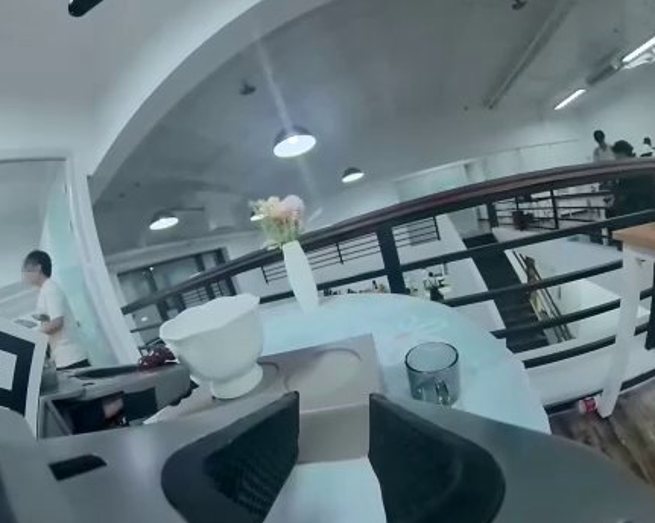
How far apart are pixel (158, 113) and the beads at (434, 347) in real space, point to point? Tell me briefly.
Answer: I can't tell, because I don't see any beads.
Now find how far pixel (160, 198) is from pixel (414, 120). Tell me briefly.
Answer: ~5.33 metres
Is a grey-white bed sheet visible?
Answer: no
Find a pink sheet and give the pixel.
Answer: I can't see the pink sheet here.
